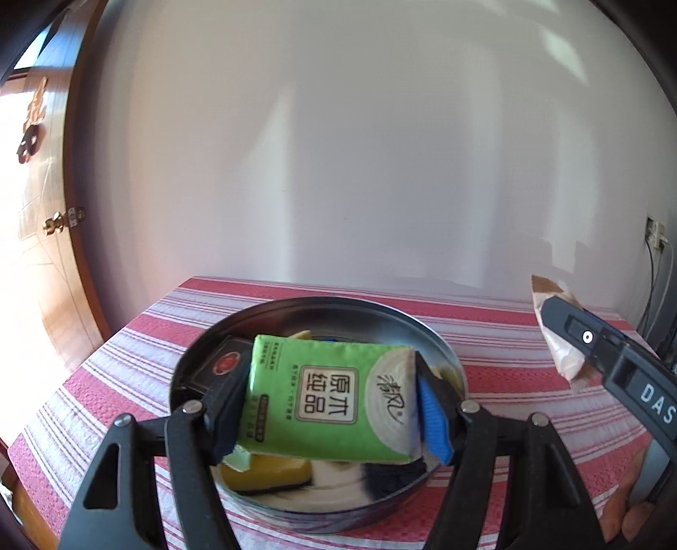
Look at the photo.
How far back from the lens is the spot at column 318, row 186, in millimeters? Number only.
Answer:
461
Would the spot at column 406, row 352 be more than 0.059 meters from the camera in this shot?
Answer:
Yes
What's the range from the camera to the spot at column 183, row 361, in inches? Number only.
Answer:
8.9
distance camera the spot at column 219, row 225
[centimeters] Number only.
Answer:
52.6
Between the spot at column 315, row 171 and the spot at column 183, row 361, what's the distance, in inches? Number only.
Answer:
15.1
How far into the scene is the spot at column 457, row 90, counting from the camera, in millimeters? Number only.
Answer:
335
